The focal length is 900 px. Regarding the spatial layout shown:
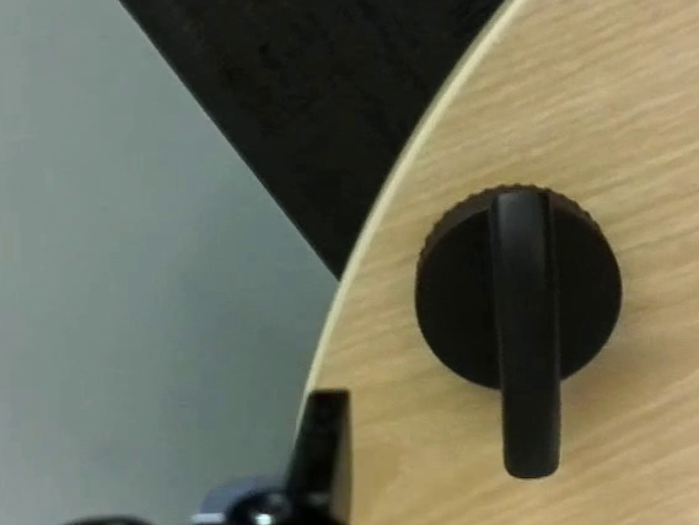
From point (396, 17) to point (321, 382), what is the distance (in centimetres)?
70.4

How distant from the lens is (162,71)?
904 mm

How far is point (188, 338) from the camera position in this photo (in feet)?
2.102

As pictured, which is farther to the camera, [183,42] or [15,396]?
[183,42]

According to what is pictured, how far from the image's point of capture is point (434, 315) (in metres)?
0.300

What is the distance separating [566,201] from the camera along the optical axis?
29.4 cm

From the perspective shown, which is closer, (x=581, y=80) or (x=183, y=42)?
(x=581, y=80)

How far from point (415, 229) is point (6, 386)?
24.5 centimetres

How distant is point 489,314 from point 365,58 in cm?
72.3

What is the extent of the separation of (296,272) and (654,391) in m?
0.630

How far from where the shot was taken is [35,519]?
41.1cm

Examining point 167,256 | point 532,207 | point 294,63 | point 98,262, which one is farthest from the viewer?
point 294,63

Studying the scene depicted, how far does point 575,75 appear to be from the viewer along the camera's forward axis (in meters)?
0.289

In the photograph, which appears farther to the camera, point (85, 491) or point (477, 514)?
point (85, 491)

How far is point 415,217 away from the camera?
0.310 m

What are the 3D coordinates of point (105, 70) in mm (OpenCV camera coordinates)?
(-201, -157, 779)

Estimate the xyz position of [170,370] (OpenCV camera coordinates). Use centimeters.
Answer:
(-11.5, 7.1, 59.1)

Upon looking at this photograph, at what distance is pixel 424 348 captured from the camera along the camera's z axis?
32.5 cm

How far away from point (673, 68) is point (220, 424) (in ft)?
1.353

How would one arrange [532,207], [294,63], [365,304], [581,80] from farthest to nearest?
[294,63], [365,304], [581,80], [532,207]

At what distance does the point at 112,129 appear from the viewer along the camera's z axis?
72.7cm

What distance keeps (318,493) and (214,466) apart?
18.36 inches

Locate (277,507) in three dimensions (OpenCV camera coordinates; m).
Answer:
(-0.009, 0.031, 0.113)
